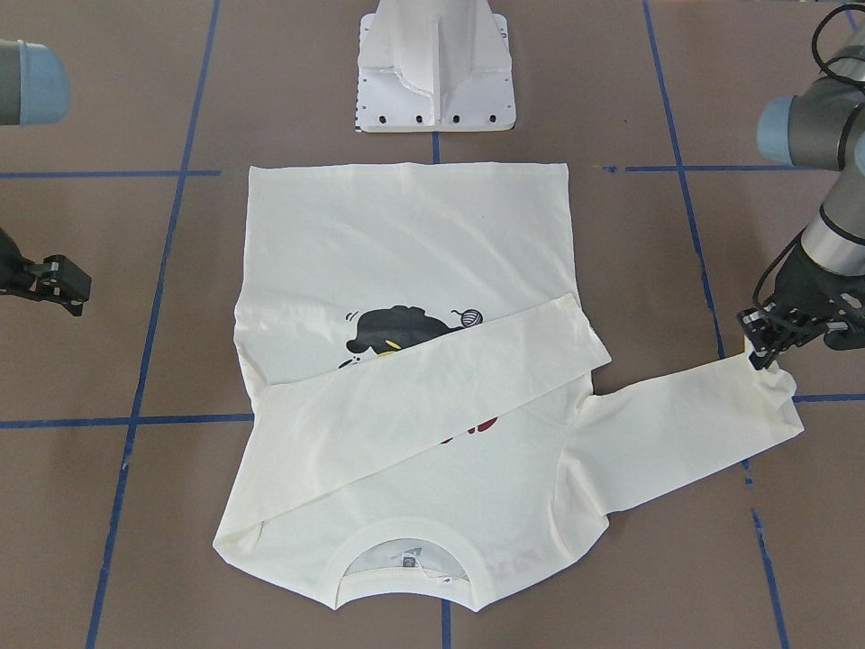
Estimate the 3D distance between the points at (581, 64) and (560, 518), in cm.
79.5
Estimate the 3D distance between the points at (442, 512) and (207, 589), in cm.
28.8
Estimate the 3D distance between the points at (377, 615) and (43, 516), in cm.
42.6
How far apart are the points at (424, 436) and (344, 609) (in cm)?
22.3
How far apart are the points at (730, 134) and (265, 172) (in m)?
0.773
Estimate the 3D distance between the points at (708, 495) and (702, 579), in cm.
10.5
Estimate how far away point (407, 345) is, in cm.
86.9
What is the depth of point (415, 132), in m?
1.023
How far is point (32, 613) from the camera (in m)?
0.715
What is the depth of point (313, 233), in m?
0.935
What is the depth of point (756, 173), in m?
1.020
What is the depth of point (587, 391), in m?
0.846
